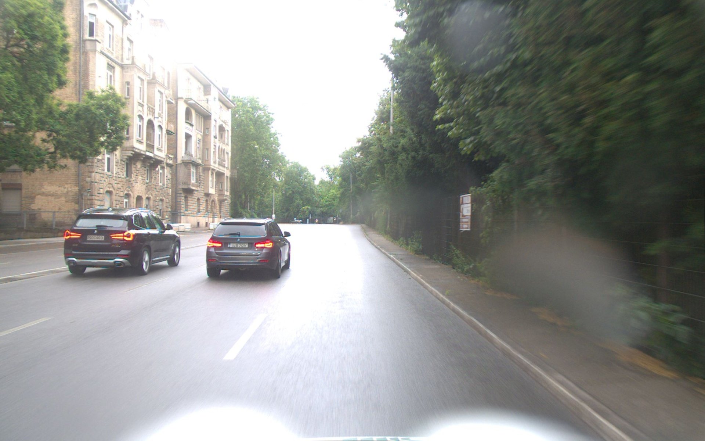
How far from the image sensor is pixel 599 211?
6474 mm

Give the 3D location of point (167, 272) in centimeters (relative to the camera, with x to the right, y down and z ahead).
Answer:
(-514, 144, 1602)

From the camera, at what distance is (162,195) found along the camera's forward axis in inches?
2455

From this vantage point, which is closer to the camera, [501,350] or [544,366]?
[544,366]

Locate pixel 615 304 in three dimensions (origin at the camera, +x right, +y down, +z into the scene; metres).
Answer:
(2.85, 0.93, 6.58)

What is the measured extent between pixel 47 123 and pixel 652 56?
3536 cm

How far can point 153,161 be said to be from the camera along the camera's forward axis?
57.3 m

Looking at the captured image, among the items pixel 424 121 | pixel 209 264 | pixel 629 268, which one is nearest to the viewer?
pixel 629 268

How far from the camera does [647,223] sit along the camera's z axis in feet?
18.7

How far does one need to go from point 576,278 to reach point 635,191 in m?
3.48

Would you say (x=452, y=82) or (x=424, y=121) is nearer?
(x=452, y=82)

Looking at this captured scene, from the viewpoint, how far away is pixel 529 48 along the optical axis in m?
5.83

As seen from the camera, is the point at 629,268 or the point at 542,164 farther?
the point at 629,268

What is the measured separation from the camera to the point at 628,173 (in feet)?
16.9

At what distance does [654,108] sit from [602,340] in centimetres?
329

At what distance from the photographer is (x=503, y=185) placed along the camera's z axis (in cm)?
718

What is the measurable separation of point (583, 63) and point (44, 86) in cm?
2889

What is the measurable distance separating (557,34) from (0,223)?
50633 millimetres

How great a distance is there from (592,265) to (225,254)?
8.42 metres

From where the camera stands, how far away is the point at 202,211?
256 feet

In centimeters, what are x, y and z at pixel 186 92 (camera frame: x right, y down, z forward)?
(-2046, -1415, 7050)

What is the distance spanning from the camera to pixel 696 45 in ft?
11.5

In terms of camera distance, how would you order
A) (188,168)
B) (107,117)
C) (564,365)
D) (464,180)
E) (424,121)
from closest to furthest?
(564,365), (424,121), (464,180), (107,117), (188,168)
